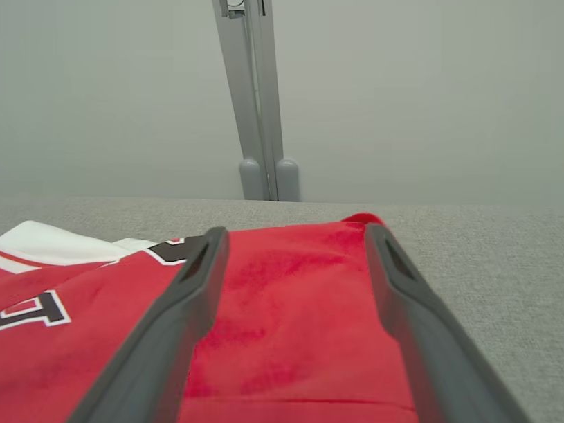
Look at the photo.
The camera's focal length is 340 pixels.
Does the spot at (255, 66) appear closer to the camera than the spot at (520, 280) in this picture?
No
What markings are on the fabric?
Black shapes outlined in white
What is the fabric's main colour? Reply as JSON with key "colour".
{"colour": "red"}
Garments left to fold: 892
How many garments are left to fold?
There are 892 garments left to fold.
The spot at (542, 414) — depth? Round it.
Approx. 17 centimeters
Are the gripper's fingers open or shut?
Open
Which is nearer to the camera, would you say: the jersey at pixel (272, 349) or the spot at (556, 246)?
The jersey at pixel (272, 349)
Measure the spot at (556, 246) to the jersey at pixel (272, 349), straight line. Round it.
Approx. 24 centimeters
